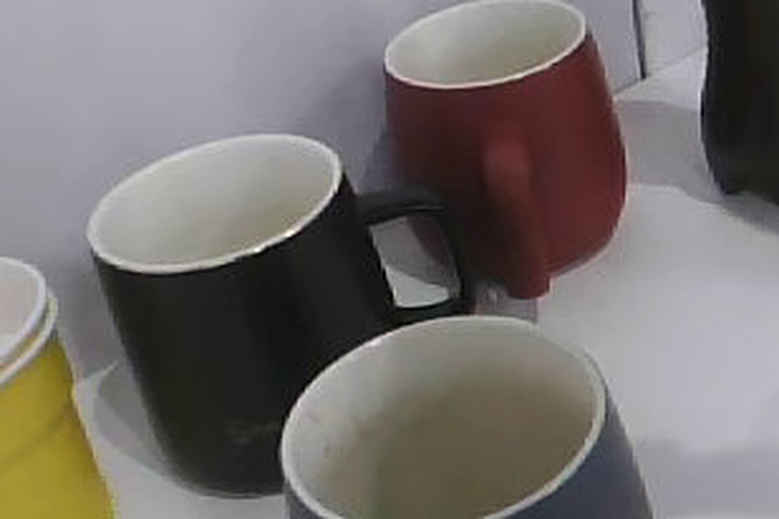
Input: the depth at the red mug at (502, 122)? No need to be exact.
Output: 44 cm
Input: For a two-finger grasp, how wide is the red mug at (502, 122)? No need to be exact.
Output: 8 cm
